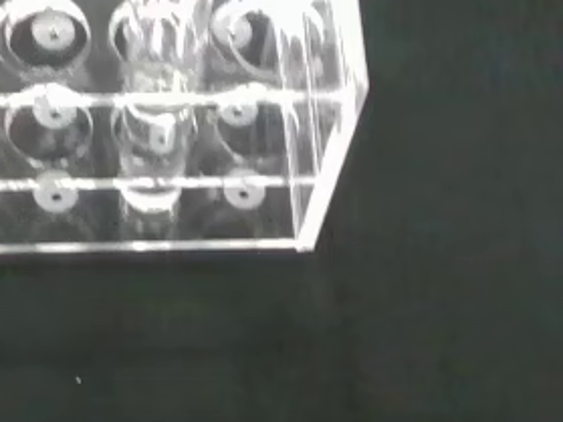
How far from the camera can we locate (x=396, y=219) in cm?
32.3

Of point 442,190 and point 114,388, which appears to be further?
point 442,190

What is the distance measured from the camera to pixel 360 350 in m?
0.304

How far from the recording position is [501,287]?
1.042 ft

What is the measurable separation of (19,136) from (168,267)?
49mm

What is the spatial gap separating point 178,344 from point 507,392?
0.082 meters

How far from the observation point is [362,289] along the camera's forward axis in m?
0.312

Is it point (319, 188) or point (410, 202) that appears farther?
point (410, 202)

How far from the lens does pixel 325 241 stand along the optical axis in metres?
0.317

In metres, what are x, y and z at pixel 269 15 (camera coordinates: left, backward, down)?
(0.003, -0.287, -0.044)

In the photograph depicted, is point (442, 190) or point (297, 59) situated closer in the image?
point (297, 59)

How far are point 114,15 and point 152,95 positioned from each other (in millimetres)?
31

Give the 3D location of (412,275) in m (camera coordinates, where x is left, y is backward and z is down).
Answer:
(-0.033, -0.316, 0.017)

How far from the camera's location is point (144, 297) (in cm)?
30.3

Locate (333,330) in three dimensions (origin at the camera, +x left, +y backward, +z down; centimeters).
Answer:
(-1.3, -30.6, 3.0)

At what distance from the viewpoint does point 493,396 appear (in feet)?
0.994

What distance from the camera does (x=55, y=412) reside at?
28.6cm

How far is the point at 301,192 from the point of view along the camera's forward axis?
30.5 centimetres

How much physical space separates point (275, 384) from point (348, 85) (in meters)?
0.083

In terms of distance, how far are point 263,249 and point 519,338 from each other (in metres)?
0.068
